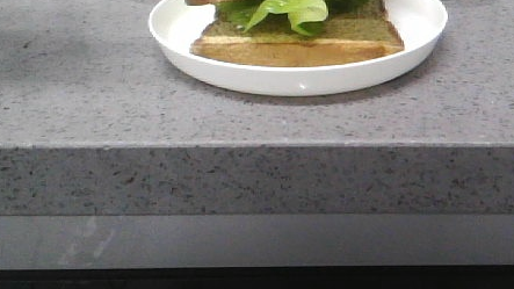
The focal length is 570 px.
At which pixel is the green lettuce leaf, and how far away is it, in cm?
(247, 13), 31.6 cm
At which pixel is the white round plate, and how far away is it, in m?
(174, 24), 0.371 m
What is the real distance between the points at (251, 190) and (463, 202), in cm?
10.1
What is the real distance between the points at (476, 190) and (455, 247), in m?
0.06
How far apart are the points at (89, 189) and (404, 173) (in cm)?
14.7
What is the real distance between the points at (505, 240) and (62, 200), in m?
0.23
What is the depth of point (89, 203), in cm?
27.1
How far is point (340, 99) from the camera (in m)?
0.29
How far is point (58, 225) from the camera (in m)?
0.30
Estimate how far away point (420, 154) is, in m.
0.26
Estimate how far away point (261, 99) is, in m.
0.29
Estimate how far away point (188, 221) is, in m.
0.30
